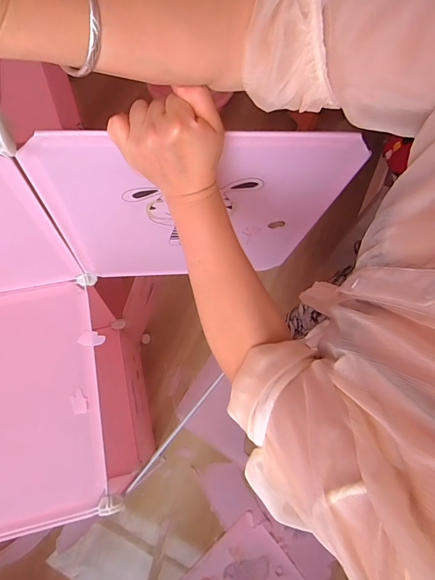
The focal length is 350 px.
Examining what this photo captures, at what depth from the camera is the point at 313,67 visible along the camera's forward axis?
228mm

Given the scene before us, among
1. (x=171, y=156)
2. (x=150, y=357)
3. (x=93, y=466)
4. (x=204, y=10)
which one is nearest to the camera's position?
(x=204, y=10)

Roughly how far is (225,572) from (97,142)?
131.0 centimetres

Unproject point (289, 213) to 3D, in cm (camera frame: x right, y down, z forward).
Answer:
(9.7, -10.4, 47.1)

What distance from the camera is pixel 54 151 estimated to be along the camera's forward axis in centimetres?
30.3

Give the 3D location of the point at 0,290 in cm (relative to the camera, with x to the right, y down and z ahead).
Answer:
(-37.7, 0.1, 58.9)

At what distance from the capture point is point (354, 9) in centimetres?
19.1

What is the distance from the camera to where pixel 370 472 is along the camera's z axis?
0.623 feet

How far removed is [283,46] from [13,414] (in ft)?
1.909

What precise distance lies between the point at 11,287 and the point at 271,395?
0.524 m

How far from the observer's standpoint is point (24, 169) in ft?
1.060

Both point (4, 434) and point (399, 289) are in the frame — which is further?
point (4, 434)

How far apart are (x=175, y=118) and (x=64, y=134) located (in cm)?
10.0

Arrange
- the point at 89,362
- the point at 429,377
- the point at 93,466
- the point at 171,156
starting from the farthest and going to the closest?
the point at 89,362 > the point at 93,466 > the point at 171,156 > the point at 429,377

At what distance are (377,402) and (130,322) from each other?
3.697ft

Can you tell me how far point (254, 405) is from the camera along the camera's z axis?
0.910ft

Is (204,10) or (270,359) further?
(270,359)

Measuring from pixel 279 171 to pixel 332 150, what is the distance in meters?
0.057

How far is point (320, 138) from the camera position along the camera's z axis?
1.086 feet

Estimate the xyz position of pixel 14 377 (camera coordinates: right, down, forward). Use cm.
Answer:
(-32.8, 14.0, 55.2)

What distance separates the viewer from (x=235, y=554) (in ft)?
3.752

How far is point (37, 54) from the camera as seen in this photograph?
0.205 m

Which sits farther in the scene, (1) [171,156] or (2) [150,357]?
(2) [150,357]
